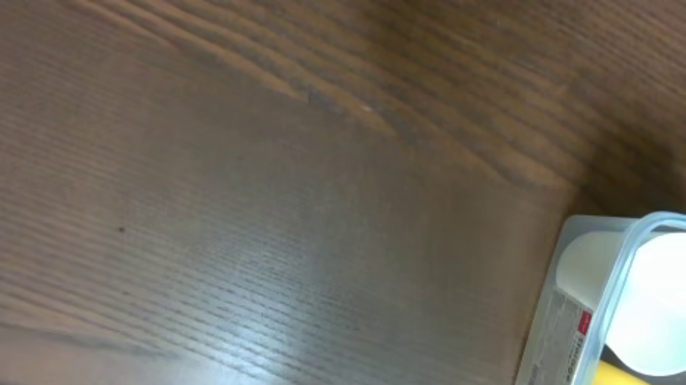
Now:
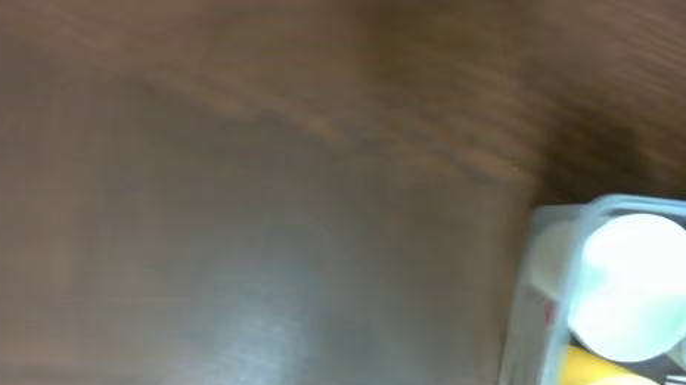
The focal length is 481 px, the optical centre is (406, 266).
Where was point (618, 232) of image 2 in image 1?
[662, 249]
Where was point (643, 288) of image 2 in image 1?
[677, 305]
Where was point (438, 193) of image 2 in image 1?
[475, 193]
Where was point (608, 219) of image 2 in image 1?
[654, 235]
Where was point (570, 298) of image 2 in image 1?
[606, 309]
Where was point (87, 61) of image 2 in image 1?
[137, 26]
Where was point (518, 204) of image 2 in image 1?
[552, 210]
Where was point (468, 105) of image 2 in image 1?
[513, 107]
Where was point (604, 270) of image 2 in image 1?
[641, 284]
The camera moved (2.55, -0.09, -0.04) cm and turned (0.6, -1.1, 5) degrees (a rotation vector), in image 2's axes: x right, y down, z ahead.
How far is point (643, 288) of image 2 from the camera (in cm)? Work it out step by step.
Same point in image 1: (677, 305)
Lens distortion: small
Corrected for the turn = (677, 305) rotated by (-0.6, 1.1, -5) degrees = (692, 286)
Shift in x = 692 - 643 = 49 px
Pixels from centre = 692 - 406 = 286 px
Depth = (focal length * move right - pixels from centre * move ahead) / shift = (481 * 2.55 - 286 * (-0.04)) / 49 = (1226.55 - (-11.44)) / 49 = 1237.99 / 49 = 25.3 cm
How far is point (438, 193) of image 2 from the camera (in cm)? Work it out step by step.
Same point in image 1: (475, 193)
Lens distortion: small
Corrected for the turn = (475, 193) rotated by (-0.6, 1.1, -5) degrees = (478, 192)
Shift in x = 478 - 438 = 40 px
Pixels from centre = 478 - 406 = 72 px
Depth = (focal length * move right - pixels from centre * move ahead) / shift = (481 * 2.55 - 72 * (-0.04)) / 40 = (1226.55 - (-2.88)) / 40 = 1229.43 / 40 = 30.7 cm
